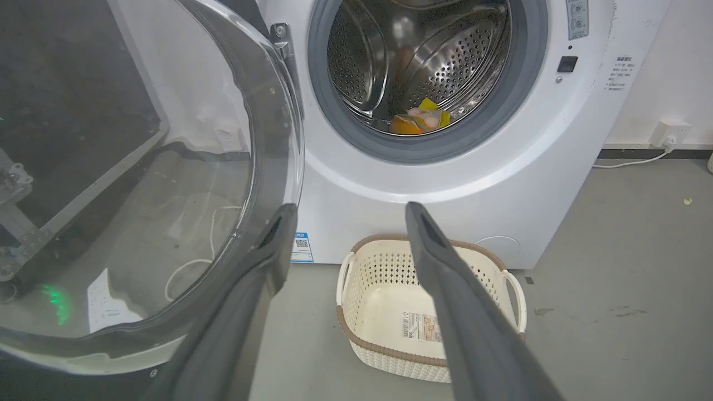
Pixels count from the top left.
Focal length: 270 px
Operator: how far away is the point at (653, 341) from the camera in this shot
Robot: around 516 mm
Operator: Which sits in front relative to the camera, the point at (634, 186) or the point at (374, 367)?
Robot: the point at (374, 367)
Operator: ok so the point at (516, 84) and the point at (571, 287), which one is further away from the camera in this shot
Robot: the point at (571, 287)
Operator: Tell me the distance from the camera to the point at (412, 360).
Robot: around 394 mm
